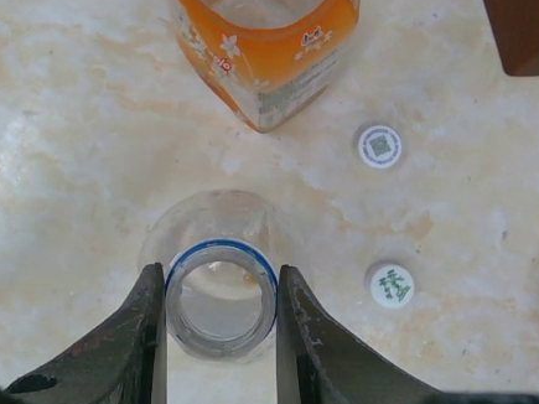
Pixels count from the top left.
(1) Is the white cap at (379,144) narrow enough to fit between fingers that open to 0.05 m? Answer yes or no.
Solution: yes
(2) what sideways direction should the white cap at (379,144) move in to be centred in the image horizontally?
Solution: left
